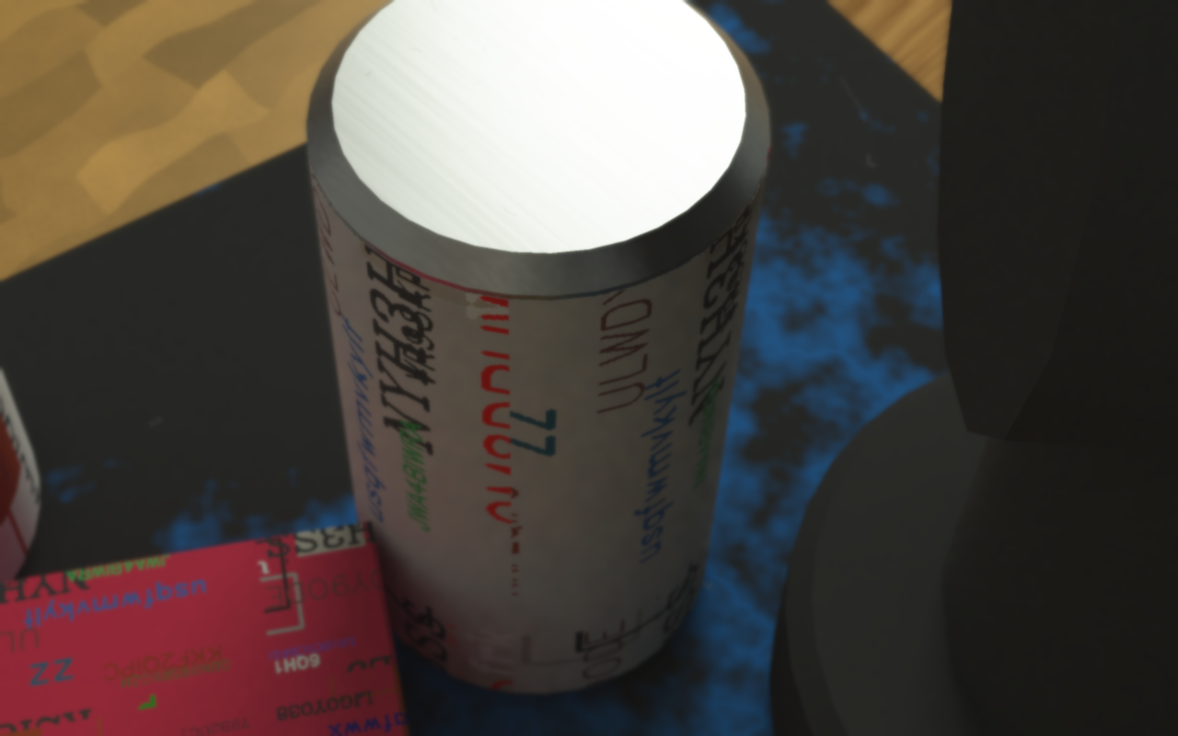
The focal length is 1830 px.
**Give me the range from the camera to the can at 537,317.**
24.5 centimetres

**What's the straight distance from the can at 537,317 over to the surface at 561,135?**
2.7 centimetres

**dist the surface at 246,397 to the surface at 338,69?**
13.0 centimetres

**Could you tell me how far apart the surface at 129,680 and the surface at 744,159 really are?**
12.9 centimetres

